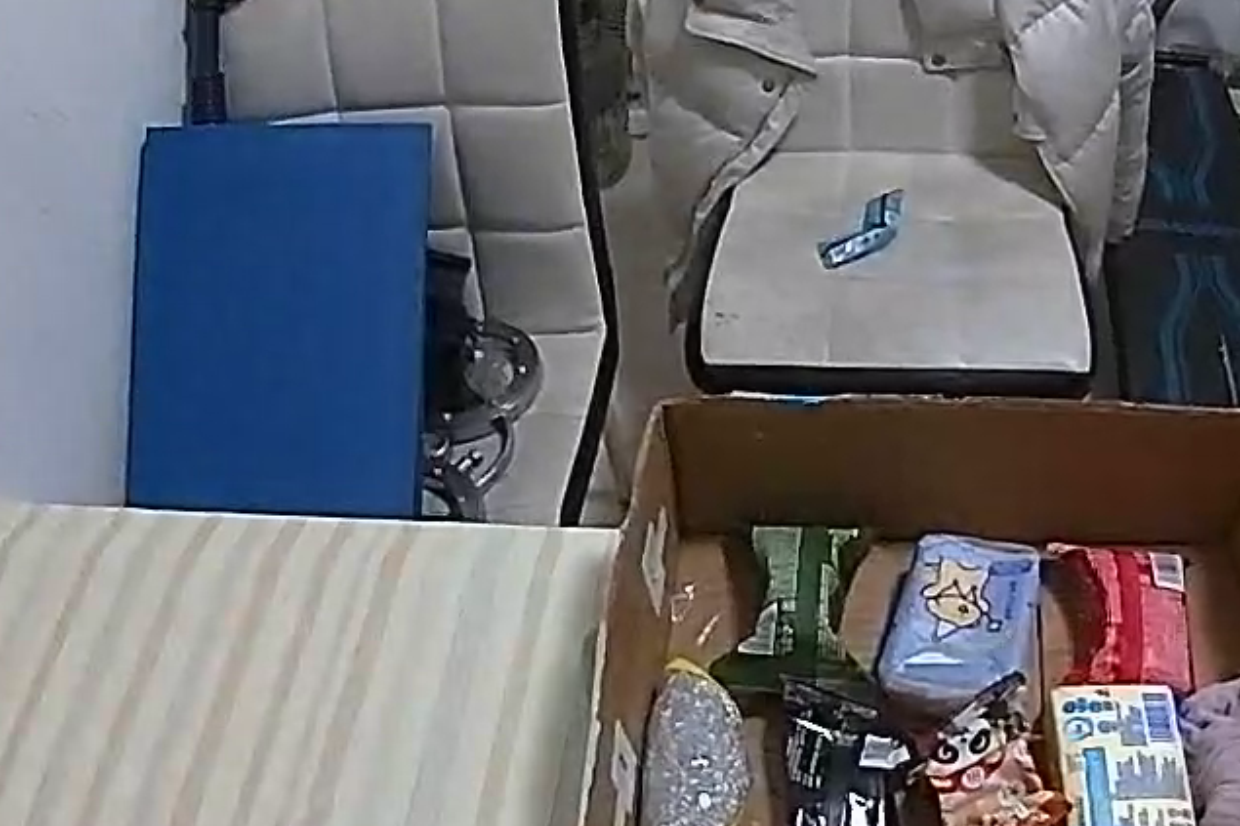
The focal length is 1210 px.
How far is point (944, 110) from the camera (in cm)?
137.3
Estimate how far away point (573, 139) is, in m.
1.103
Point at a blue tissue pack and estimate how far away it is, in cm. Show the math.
Position in the image: (955, 614)
Edge pixels: (886, 621), (1035, 641)
Size in the image = sqrt((1035 - 886)^2 + (641 - 621)^2) = 150 px
Real size ≈ 7.5 cm
Distance = focal length * real size / size in the image = 1210 * 7.5 / 150 = 60.5 cm
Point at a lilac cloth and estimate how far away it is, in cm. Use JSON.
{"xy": [1239, 766], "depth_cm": 52.1}
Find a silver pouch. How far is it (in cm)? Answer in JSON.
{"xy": [696, 776], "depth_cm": 54.2}
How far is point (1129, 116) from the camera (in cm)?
136.3
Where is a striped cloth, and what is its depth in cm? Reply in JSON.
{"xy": [165, 737], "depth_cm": 59.6}
